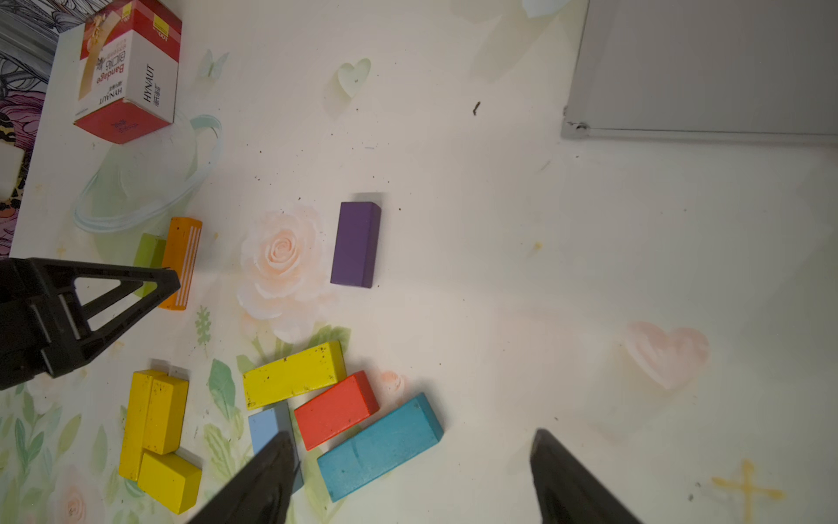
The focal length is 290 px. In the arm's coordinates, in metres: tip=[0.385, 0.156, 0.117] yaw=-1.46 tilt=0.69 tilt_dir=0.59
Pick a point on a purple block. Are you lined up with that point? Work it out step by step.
Purple block: pixel (356, 244)
Where the gripper would land, going straight down: (472, 375)
Gap right in the picture ≈ -0.082 m
Gap up in the picture ≈ 0.086 m
Picture right, in the arm's axes = (cos(yaw), sin(yaw)) = (cos(-1.46), sin(-1.46)) = (0.111, -0.994)
Picture up, in the arm's axes = (-sin(yaw), cos(yaw)) = (0.994, 0.111)
Move = gap right × picture right + gap up × picture up = -0.082 × (0.111, -0.994) + 0.086 × (0.994, 0.111) = (0.076, 0.091) m
Goal = tip + move = (0.385, 0.156) + (0.076, 0.091) = (0.461, 0.247) m
Distance to move = √(0.076² + 0.091²) = 0.119 m
Lined up (within 0.02 m)? 0.119 ≥ 0.02, so no
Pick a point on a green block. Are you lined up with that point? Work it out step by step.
Green block: pixel (152, 244)
Where the gripper would land, going straight down: (472, 375)
Gap right in the picture ≈ -0.326 m
Gap up in the picture ≈ 0.105 m
Picture right, in the arm's axes = (cos(yaw), sin(yaw)) = (cos(-1.46), sin(-1.46)) = (0.111, -0.994)
Picture up, in the arm's axes = (-sin(yaw), cos(yaw)) = (0.994, 0.111)
Move = gap right × picture right + gap up × picture up = -0.326 × (0.111, -0.994) + 0.105 × (0.994, 0.111) = (0.068, 0.336) m
Goal = tip + move = (0.385, 0.156) + (0.068, 0.336) = (0.453, 0.492) m
Distance to move = √(0.068² + 0.336²) = 0.343 m
Lined up (within 0.02 m)? 0.343 ≥ 0.02, so no
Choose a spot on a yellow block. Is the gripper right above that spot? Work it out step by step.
Yellow block: pixel (312, 370)
Where the gripper would land, going straight down: (472, 375)
Gap right in the picture ≈ -0.118 m
Gap up in the picture ≈ -0.001 m
Picture right, in the arm's axes = (cos(yaw), sin(yaw)) = (cos(-1.46), sin(-1.46)) = (0.111, -0.994)
Picture up, in the arm's axes = (-sin(yaw), cos(yaw)) = (0.994, 0.111)
Move = gap right × picture right + gap up × picture up = -0.118 × (0.111, -0.994) + (-0.001) × (0.994, 0.111) = (-0.014, 0.117) m
Goal = tip + move = (0.385, 0.156) + (-0.014, 0.117) = (0.371, 0.273) m
Distance to move = √((-0.014)² + 0.117²) = 0.118 m
Lined up (within 0.02 m)? 0.118 ≥ 0.02, so no
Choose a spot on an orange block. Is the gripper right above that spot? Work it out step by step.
Orange block: pixel (184, 230)
Where the gripper would land, going straight down: (472, 375)
Gap right in the picture ≈ -0.285 m
Gap up in the picture ≈ 0.116 m
Picture right, in the arm's axes = (cos(yaw), sin(yaw)) = (cos(-1.46), sin(-1.46)) = (0.111, -0.994)
Picture up, in the arm's axes = (-sin(yaw), cos(yaw)) = (0.994, 0.111)
Move = gap right × picture right + gap up × picture up = -0.285 × (0.111, -0.994) + 0.116 × (0.994, 0.111) = (0.084, 0.296) m
Goal = tip + move = (0.385, 0.156) + (0.084, 0.296) = (0.469, 0.452) m
Distance to move = √(0.084² + 0.296²) = 0.308 m
Lined up (within 0.02 m)? 0.308 ≥ 0.02, so no
